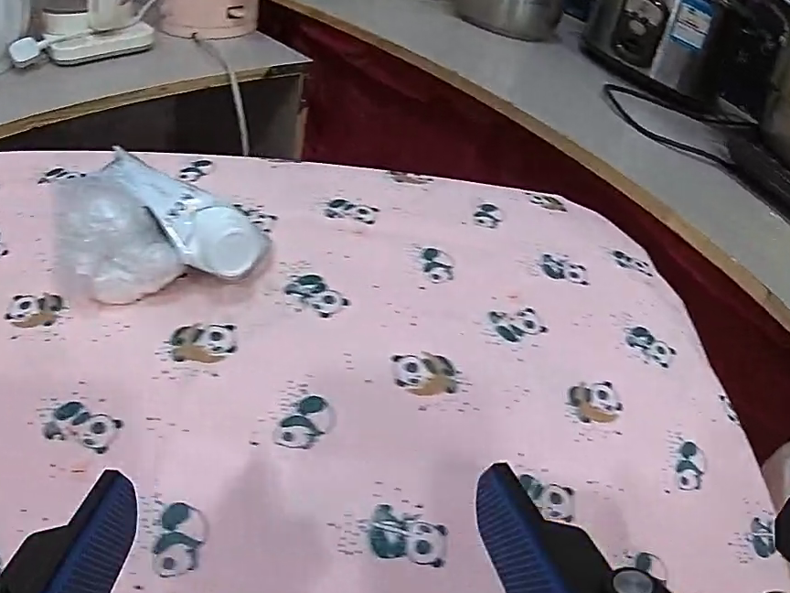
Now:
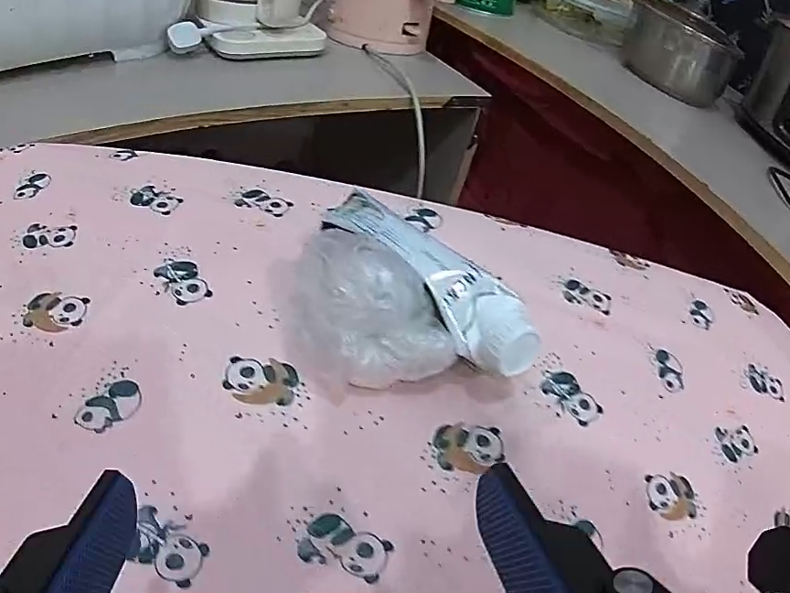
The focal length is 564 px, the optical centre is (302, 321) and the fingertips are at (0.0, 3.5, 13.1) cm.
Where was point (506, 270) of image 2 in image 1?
[266, 199]
